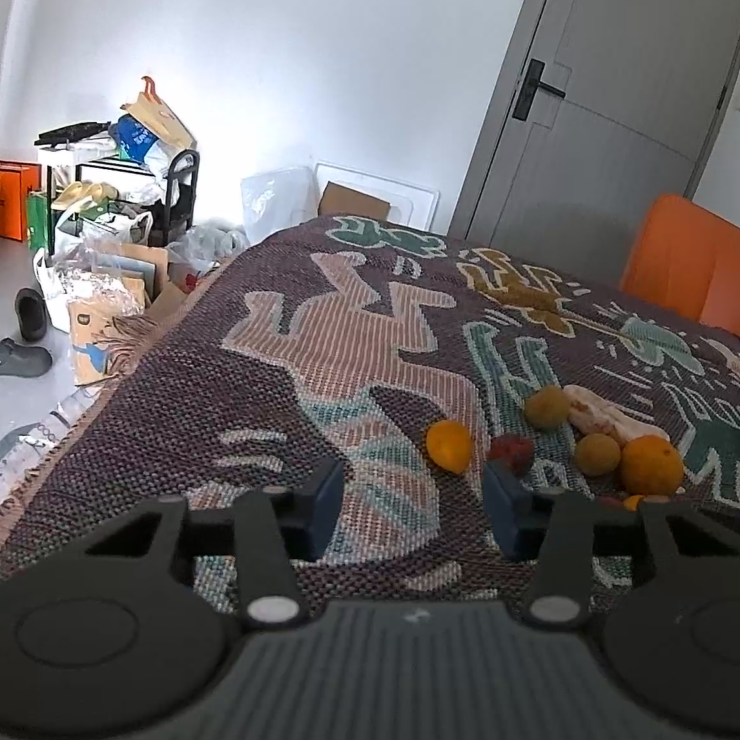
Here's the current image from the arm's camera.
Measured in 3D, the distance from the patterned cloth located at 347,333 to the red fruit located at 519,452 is 13.9 centimeters.
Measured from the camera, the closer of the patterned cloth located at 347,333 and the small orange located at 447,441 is the small orange.
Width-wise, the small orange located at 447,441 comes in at 2.4 centimeters.
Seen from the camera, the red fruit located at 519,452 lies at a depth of 24.5 centimeters.
